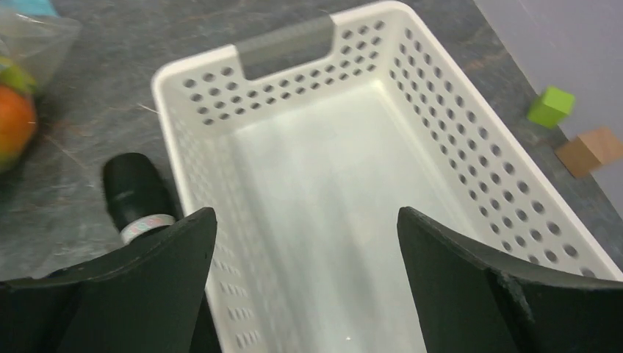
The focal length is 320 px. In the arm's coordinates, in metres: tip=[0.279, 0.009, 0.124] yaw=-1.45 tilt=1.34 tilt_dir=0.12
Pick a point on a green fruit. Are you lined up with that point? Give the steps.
Green fruit: at (16, 79)
Spot straight below the gripper: (309, 261)
Gap right in the image ≈ -0.241 m
Gap up in the image ≈ 0.137 m
Image right, in the arm's axes = (cos(yaw), sin(yaw)) = (cos(-1.45), sin(-1.45)) = (0.121, -0.993)
Image up, in the arm's axes = (-sin(yaw), cos(yaw)) = (0.993, 0.121)
Move = gap right × image right + gap up × image up = -0.241 × (0.121, -0.993) + 0.137 × (0.993, 0.121) = (0.107, 0.256) m
Goal = tip + move = (0.279, 0.009) + (0.107, 0.256) = (0.386, 0.265) m
Length of the move = √(0.107² + 0.256²) = 0.277 m
Lined up (within 0.02 m)? 0.277 ≥ 0.02, so no
